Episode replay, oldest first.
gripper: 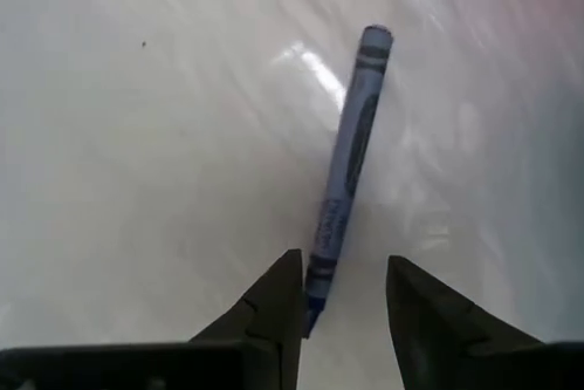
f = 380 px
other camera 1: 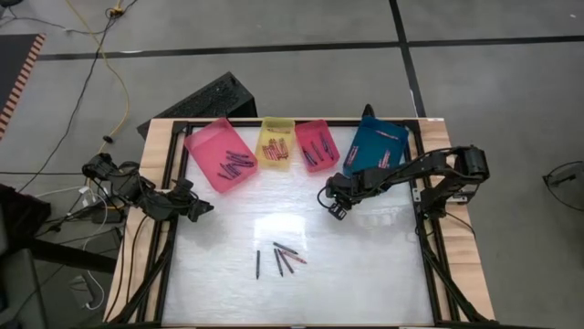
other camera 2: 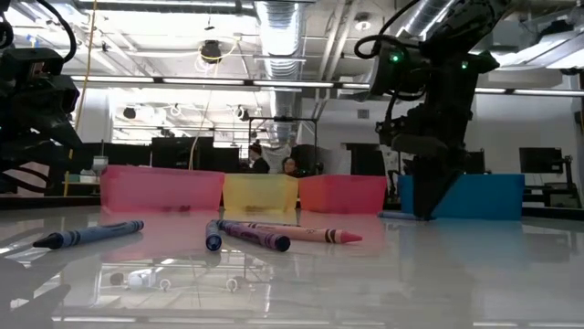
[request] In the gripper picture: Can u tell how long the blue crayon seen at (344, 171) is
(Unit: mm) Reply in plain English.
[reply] Estimated 90 mm.
